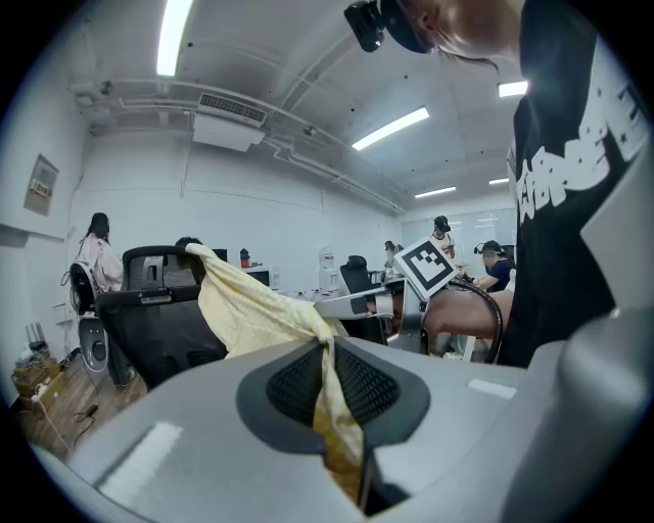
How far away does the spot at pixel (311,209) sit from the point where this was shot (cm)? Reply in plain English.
Along the camera's viewing axis, the spot at pixel (311,209) is 314.6 centimetres out.
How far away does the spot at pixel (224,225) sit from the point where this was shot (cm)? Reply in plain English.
Along the camera's viewing axis, the spot at pixel (224,225) is 204.5 centimetres out.
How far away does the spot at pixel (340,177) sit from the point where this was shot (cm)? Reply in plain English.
Along the camera's viewing axis, the spot at pixel (340,177) is 299.5 centimetres out.
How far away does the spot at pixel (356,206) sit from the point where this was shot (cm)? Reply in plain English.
Along the camera's viewing axis, the spot at pixel (356,206) is 417.5 centimetres out.
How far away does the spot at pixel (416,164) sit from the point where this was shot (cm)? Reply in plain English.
Along the camera's viewing axis, the spot at pixel (416,164) is 375.5 centimetres out.
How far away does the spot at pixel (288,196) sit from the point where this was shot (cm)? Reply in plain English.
Along the camera's viewing axis, the spot at pixel (288,196) is 279.1 centimetres out.
